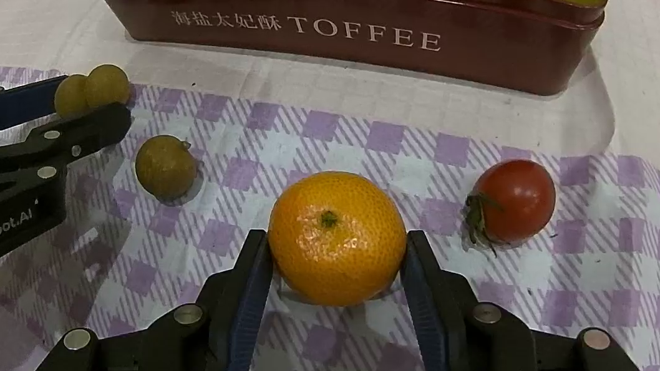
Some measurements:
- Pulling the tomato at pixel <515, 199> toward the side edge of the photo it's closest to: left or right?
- right
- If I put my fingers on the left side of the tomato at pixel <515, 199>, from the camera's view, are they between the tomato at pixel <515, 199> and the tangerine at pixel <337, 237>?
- yes
